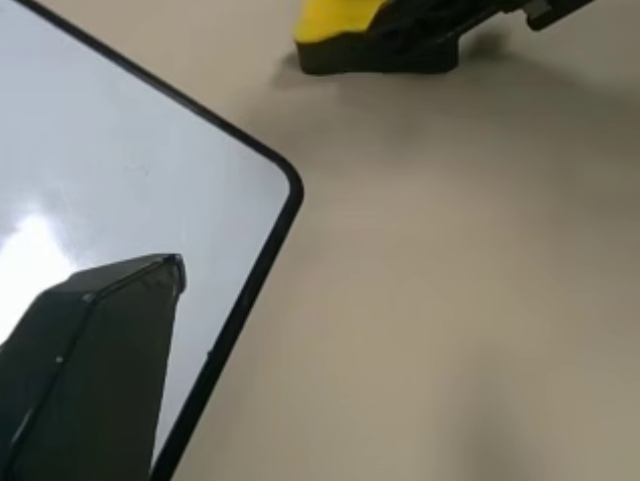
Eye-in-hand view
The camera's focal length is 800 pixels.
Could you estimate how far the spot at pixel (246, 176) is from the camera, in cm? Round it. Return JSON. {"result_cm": 24}
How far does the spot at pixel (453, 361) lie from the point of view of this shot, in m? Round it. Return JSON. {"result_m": 0.22}
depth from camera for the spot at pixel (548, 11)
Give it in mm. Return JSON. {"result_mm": 302}
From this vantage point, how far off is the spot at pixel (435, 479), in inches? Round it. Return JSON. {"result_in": 8}
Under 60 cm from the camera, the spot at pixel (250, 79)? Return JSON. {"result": true}
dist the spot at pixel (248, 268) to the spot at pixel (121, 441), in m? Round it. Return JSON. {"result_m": 0.14}
